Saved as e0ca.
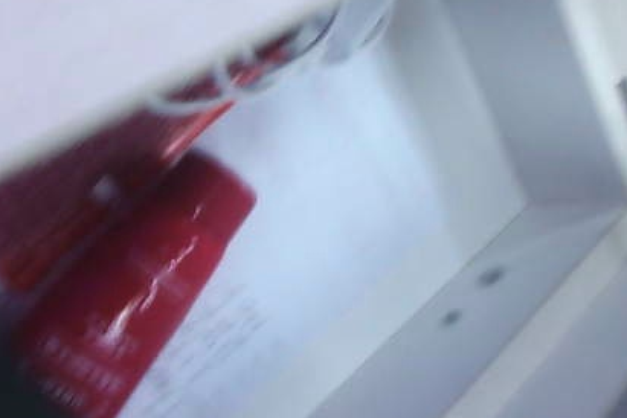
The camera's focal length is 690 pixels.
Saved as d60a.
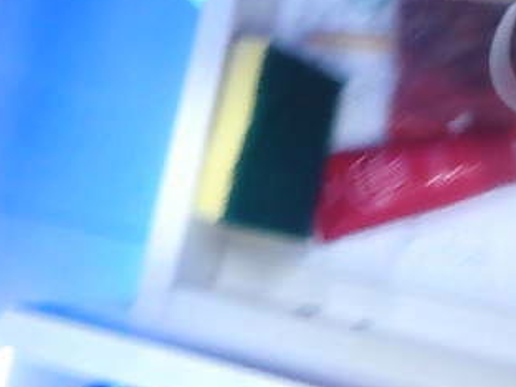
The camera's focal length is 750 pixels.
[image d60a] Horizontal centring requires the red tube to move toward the left.
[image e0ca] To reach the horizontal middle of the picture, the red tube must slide right.
